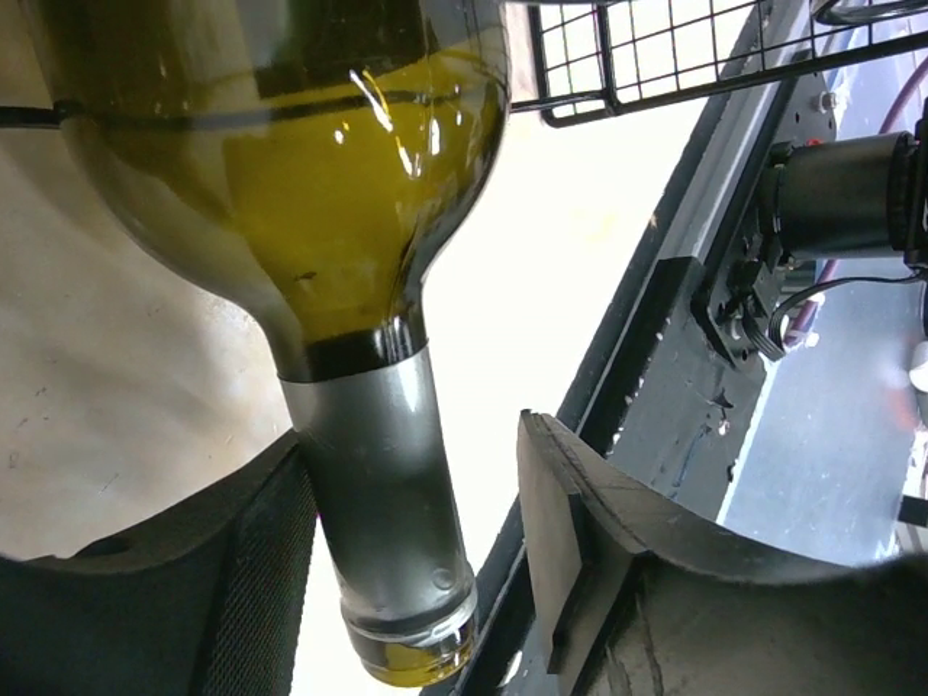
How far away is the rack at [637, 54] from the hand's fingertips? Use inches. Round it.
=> around 7 inches
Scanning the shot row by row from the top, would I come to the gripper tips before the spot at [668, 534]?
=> yes
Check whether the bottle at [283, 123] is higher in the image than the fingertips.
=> yes
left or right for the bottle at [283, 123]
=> left
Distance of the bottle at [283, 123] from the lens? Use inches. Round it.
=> around 3 inches
